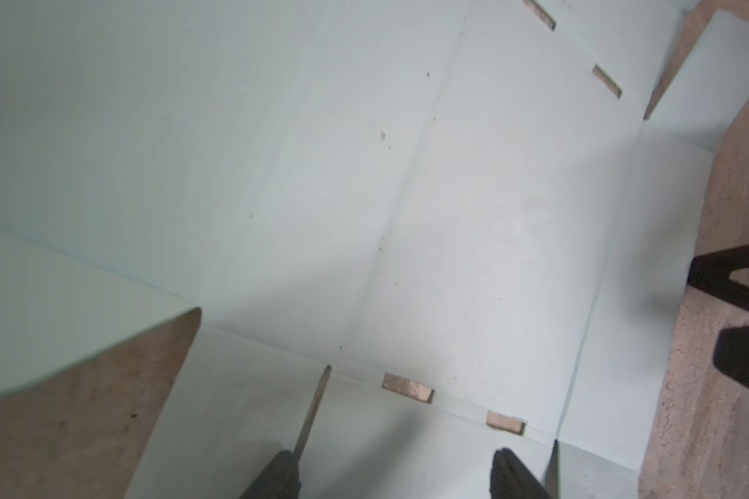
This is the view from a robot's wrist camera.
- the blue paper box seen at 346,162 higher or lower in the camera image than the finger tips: higher
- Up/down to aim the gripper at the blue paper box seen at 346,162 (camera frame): up
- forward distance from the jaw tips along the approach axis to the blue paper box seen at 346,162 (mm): 46
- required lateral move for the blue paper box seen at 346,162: left
